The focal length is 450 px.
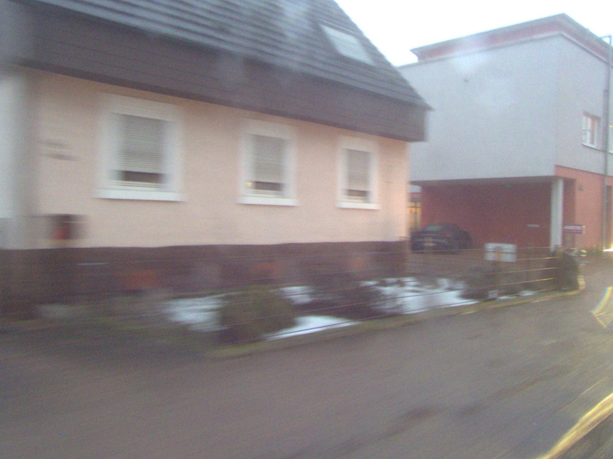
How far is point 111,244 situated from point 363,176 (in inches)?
233

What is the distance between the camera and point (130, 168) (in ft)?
24.0

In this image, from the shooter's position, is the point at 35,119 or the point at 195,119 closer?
the point at 35,119

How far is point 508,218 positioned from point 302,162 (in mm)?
14800

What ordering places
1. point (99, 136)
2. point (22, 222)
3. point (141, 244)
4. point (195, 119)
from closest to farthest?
point (22, 222), point (99, 136), point (141, 244), point (195, 119)

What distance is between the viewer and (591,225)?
18767 millimetres

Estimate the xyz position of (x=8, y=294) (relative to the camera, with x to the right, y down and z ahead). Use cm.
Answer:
(-430, 91, 642)

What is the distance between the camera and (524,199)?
2039 cm

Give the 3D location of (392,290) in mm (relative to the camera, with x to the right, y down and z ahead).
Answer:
(1571, 1073, 8174)

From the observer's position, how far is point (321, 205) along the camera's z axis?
988cm

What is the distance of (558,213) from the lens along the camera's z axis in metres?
17.4

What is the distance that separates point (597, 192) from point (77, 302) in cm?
2022

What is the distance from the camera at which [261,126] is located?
29.0ft

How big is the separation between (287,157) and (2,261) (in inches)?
208

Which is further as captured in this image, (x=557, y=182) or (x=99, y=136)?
(x=557, y=182)

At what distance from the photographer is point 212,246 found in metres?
8.20

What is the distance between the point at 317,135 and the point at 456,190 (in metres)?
14.5

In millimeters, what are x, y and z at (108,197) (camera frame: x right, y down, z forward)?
(-3174, -496, 7108)

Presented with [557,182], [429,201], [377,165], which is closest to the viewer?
[377,165]

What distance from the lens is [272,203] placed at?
29.8 ft

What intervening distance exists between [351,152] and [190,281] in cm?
473

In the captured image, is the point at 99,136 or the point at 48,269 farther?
the point at 99,136

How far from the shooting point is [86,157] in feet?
22.6
